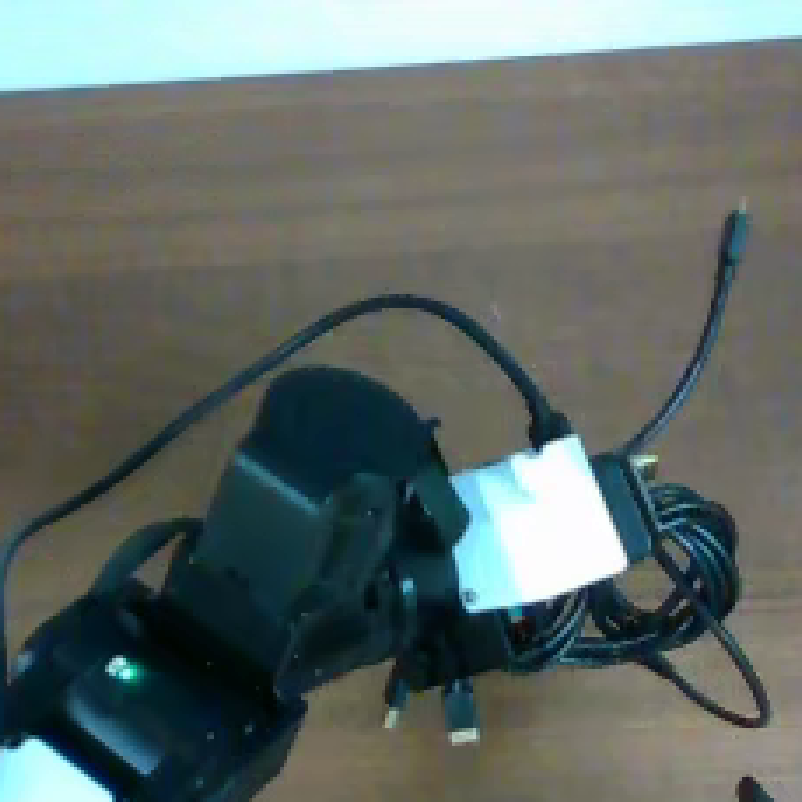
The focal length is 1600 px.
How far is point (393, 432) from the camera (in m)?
0.516
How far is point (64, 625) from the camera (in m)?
0.525
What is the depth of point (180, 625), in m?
0.538
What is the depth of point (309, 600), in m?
0.531
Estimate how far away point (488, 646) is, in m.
0.617
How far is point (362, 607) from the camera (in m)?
0.573
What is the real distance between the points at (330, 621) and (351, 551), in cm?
4.9
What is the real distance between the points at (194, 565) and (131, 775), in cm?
7.6
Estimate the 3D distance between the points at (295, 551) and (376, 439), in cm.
4.7
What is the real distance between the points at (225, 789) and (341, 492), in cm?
10.0
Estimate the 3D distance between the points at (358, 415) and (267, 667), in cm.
8.7
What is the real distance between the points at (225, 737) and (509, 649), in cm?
15.4
